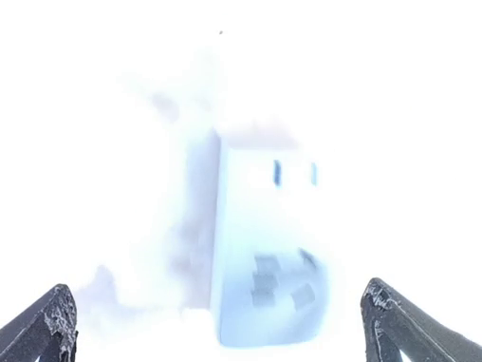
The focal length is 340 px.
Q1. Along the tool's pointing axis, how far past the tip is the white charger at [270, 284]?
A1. ~10 millimeters

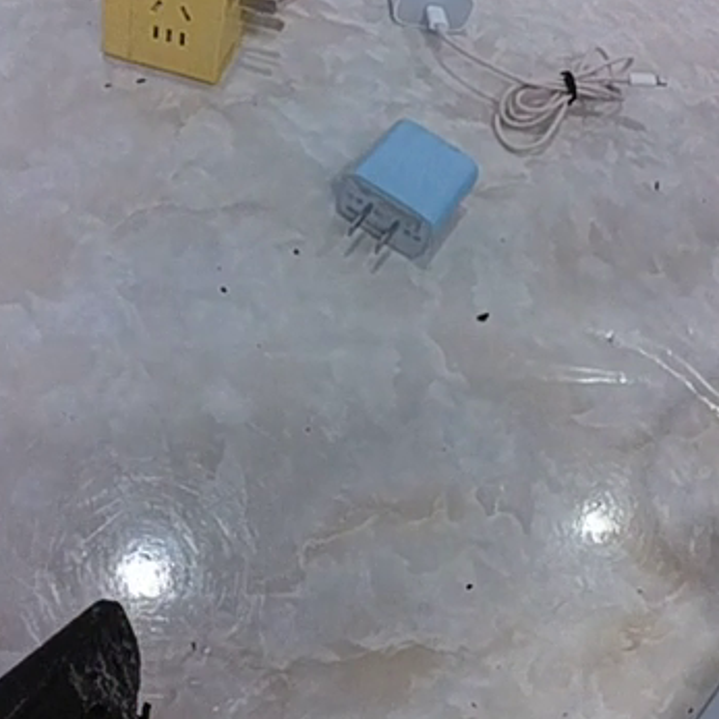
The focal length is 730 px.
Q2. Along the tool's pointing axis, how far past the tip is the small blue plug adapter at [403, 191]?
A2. ~204 millimeters

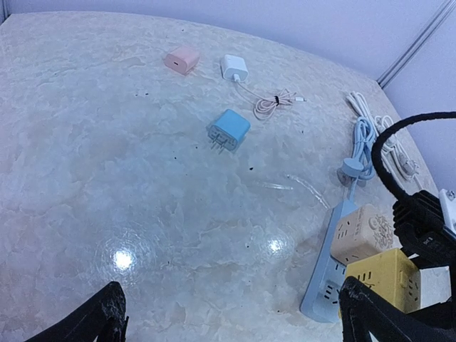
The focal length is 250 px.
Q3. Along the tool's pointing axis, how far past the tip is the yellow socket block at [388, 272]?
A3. ~51 millimeters

